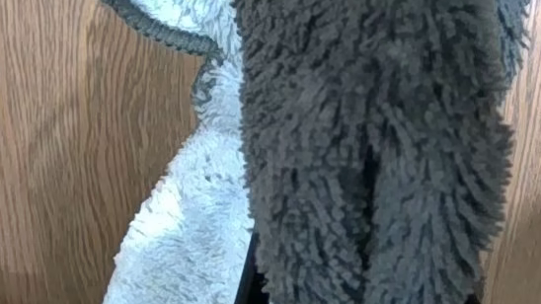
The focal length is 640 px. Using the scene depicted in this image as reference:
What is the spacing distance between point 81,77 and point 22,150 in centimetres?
7.4

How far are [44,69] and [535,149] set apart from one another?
31.7cm

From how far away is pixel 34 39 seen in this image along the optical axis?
16.31 inches

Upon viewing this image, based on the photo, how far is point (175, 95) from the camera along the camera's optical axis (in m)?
0.415

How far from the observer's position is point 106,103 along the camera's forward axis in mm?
424

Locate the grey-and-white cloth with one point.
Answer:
(363, 77)

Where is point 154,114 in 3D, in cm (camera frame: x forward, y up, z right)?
(42.3, 2.4, -7.6)

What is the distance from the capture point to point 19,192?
1.505 ft

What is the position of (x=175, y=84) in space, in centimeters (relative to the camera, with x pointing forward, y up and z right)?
(41.2, 4.3, -6.1)

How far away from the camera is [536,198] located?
39.4cm

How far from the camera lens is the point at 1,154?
44.9cm

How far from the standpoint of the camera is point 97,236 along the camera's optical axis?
1.518 ft

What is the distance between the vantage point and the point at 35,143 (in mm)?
442
